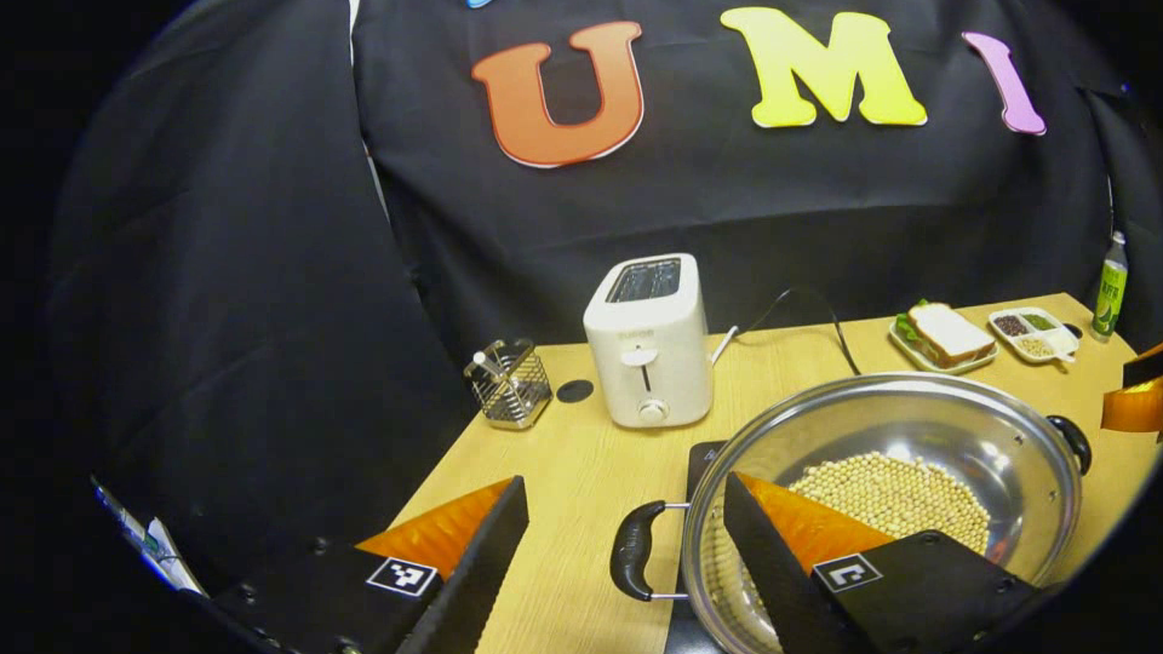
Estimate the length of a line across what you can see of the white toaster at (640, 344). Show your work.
Physical size ~ 11.6 cm
Edge pixels: (592, 353), (707, 333)
Size in pixels = sqrt((707 - 592)**2 + (353 - 333)**2) = 117 px
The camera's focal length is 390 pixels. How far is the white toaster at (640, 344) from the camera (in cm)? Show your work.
Distance = focal length * physical size / size in pixels = 390 * 11.6 / 117 = 38.7 cm
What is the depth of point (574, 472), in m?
0.37
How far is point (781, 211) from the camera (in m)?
0.56
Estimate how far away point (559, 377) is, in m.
0.55
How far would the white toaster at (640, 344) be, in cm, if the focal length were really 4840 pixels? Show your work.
Distance = focal length * physical size / size in pixels = 4840 * 11.6 / 117 = 479.9 cm
